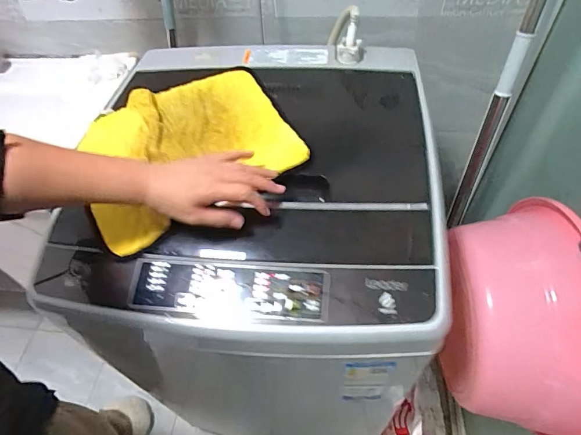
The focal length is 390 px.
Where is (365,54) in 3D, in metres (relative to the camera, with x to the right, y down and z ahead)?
(0.132, -0.289, 0.686)

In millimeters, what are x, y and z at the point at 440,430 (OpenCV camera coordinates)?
(372, 531, 965)

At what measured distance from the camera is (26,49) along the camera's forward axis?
0.978 meters

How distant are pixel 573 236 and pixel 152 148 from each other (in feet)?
1.953

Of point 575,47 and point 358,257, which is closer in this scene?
point 358,257

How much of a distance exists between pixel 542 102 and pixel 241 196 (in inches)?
24.31

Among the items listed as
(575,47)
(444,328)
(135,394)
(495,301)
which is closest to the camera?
(444,328)

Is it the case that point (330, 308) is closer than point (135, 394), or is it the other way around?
point (330, 308)

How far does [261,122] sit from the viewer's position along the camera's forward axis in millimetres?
596

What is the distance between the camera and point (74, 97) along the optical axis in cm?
98.7

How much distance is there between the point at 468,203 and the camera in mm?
895

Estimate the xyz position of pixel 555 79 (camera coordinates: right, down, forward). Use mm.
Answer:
(463, -242, 677)

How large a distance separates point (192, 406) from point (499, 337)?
2.529ft

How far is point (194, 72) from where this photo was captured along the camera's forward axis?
2.341 ft

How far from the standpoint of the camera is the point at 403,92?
68.9 cm

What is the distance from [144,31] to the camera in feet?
3.046

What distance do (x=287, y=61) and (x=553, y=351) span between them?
60.7 cm

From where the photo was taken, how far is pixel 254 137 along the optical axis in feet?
1.912

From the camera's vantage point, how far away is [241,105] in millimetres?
622

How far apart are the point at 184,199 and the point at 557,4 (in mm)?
679

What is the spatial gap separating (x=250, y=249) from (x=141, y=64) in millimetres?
476

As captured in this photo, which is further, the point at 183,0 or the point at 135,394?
the point at 135,394

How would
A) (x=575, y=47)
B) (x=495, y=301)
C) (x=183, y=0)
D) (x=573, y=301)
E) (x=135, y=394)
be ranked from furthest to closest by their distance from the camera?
(x=135, y=394) > (x=183, y=0) > (x=575, y=47) > (x=495, y=301) > (x=573, y=301)
